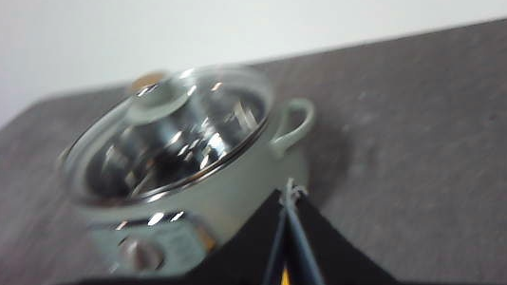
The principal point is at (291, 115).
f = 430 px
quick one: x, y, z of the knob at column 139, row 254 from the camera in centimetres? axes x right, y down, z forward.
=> (-13.3, 12.2, 37.7)
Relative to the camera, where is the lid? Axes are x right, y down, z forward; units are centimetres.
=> (-18.8, 2.2, 52.4)
